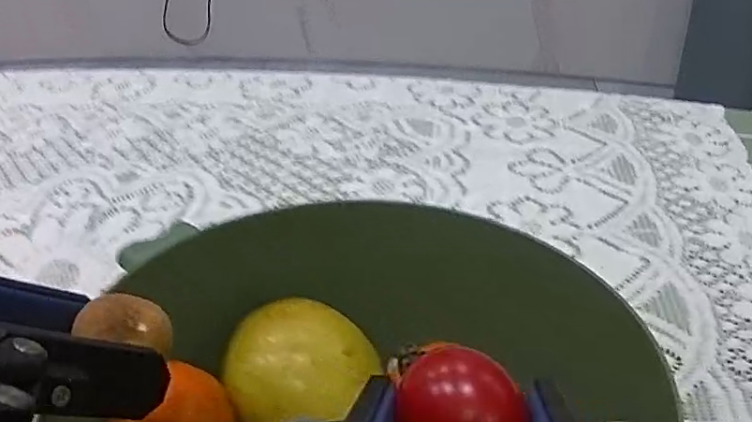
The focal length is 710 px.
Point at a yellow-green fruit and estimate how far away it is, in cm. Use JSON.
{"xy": [295, 360], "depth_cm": 23.6}
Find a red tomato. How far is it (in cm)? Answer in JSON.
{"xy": [462, 415], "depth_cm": 13.1}
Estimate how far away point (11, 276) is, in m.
0.344
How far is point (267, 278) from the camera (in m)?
0.272
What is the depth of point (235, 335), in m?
0.253
